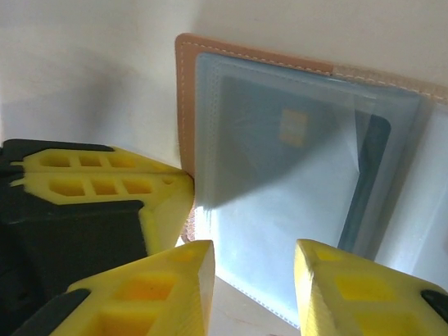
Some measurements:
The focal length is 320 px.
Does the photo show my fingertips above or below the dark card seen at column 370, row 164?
below
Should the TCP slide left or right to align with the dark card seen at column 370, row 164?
right
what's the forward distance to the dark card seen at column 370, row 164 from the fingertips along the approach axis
about 0.009 meters
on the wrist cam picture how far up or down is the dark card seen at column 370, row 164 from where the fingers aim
up by 0.026 meters
